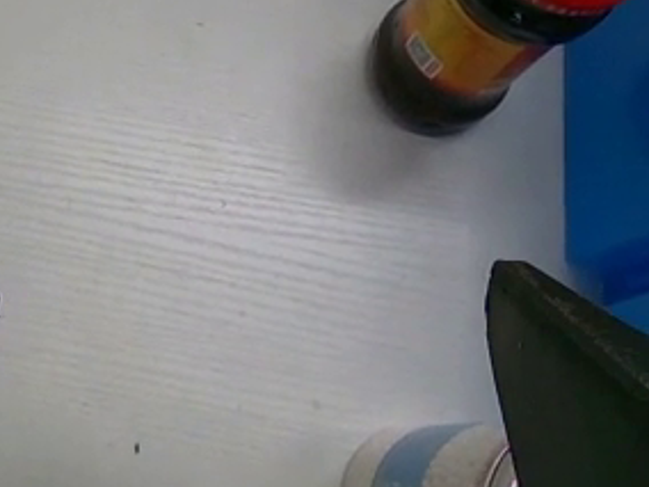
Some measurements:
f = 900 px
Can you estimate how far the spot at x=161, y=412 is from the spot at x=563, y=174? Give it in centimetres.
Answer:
They're about 21.8 cm apart.
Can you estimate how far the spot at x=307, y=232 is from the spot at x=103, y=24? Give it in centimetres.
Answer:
They're about 13.1 cm apart.
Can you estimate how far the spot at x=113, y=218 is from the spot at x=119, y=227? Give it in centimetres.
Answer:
They're about 0.5 cm apart.
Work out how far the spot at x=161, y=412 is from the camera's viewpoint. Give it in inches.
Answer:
Approximately 14.4 in.
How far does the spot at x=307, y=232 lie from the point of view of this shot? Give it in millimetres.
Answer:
About 397 mm from the camera.
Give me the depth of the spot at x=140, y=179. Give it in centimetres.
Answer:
The depth is 38.3 cm.
